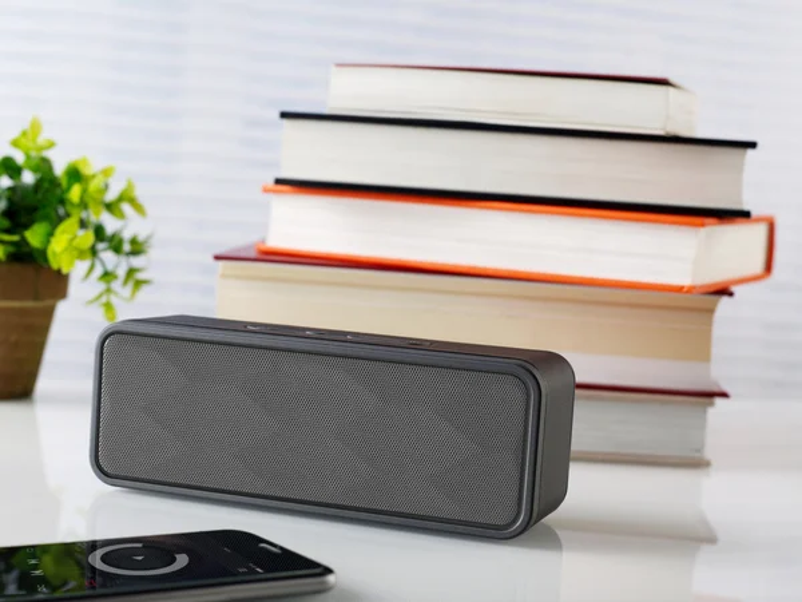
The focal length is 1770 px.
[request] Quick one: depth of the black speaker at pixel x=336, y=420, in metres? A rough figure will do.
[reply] 0.70 m.
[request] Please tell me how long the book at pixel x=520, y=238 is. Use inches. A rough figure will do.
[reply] 9 in.
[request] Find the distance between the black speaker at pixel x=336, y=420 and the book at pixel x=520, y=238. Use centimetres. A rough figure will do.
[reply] 17 cm.
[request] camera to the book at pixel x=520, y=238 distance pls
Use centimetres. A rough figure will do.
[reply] 83 cm.
